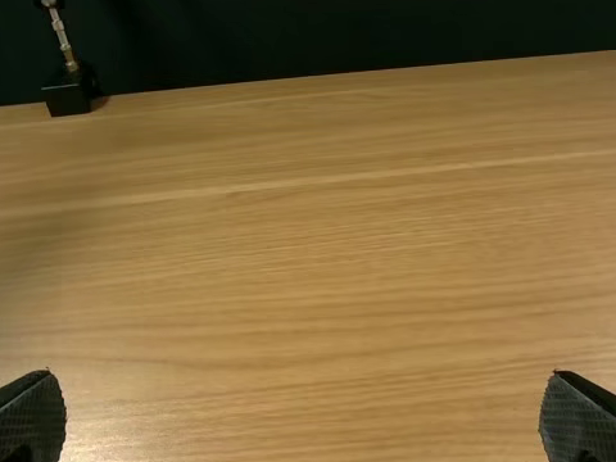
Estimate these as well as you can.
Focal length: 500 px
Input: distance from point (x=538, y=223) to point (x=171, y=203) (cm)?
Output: 27.8 cm.
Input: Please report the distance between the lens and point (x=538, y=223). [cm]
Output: 35.4 cm.
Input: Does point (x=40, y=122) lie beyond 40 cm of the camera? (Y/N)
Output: Y.
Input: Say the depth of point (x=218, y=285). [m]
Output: 0.325 m.
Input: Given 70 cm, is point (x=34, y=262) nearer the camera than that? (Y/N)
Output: Y.
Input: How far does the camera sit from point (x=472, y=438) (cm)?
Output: 23.5 cm.
